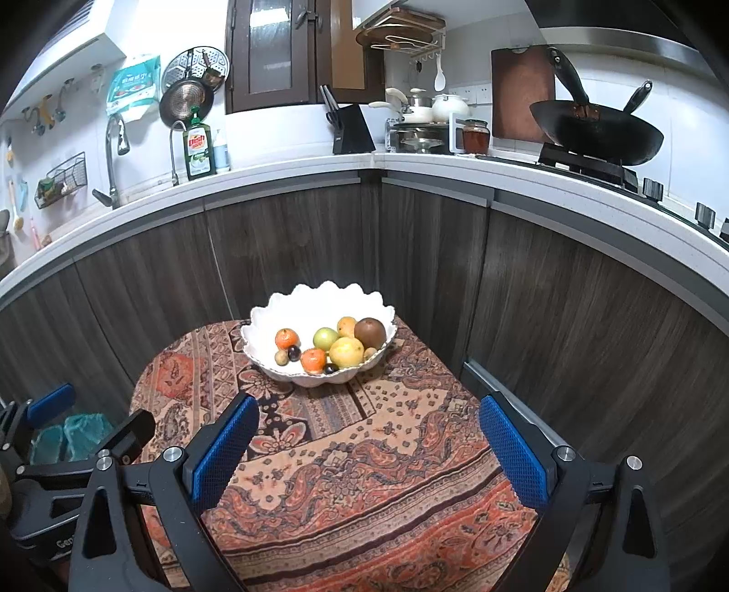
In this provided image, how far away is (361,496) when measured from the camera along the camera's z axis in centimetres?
29.3

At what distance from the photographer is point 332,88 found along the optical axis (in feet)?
3.252

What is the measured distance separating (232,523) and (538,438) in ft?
1.163

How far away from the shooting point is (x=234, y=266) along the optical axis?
637 millimetres

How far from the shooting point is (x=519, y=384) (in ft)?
1.473

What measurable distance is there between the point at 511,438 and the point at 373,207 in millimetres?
735

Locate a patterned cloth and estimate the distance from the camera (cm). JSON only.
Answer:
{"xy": [365, 474], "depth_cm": 32.0}

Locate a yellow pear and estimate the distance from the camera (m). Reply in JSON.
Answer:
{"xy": [346, 352], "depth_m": 0.447}

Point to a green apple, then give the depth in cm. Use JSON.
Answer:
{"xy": [325, 338], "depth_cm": 49.2}

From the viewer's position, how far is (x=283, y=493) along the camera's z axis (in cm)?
29.3

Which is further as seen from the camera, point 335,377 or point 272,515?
point 335,377

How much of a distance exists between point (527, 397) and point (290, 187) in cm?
67.9

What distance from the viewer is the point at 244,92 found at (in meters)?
0.825

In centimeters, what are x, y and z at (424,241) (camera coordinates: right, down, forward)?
(12.2, -15.6, 58.7)

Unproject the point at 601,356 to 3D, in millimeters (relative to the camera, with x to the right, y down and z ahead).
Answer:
(318, 58, 283)

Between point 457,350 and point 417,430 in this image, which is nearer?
point 417,430

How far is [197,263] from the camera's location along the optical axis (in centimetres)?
58.6

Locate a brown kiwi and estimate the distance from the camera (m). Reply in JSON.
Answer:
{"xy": [370, 331], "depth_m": 0.465}

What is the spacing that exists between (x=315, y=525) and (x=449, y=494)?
164 millimetres

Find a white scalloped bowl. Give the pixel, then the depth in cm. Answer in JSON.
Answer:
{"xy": [310, 303], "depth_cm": 60.4}

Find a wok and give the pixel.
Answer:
(597, 130)

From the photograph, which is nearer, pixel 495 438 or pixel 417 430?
pixel 495 438

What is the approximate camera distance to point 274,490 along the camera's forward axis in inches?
11.64
